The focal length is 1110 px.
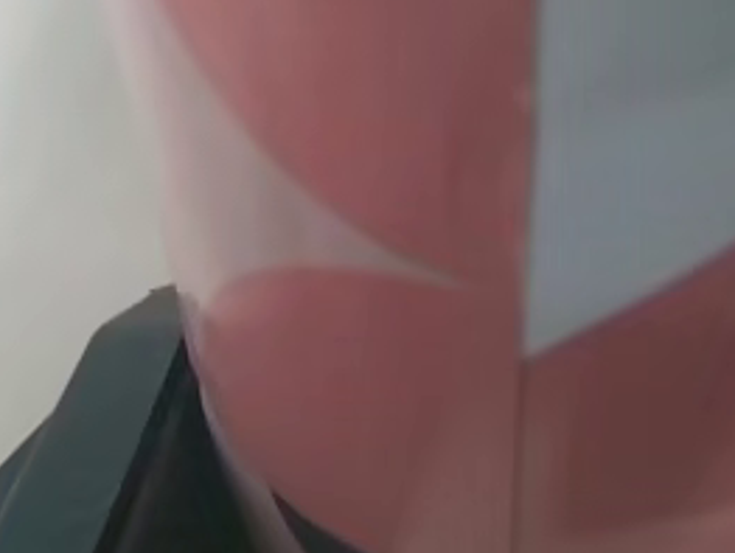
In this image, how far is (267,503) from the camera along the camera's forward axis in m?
0.067

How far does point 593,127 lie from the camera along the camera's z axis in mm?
53

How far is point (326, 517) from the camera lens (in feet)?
0.203

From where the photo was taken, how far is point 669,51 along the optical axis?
0.163ft

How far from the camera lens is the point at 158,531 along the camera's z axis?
66 mm

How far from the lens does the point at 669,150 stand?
0.052 m

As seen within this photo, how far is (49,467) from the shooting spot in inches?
2.62

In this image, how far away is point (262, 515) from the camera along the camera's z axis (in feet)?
0.223
